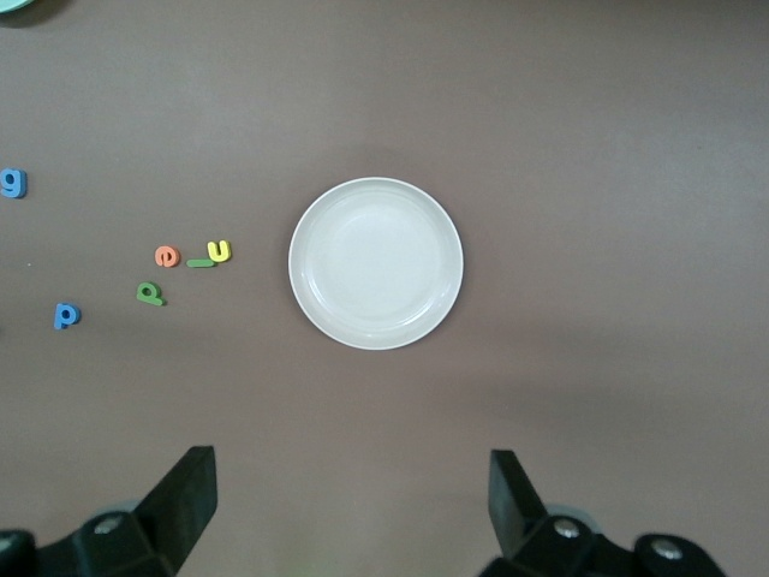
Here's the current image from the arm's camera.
The plate at (375,255) lies at roughly 55.1 centimetres from the camera.
The breadth of the plate at (375,255) is about 19.8 centimetres.
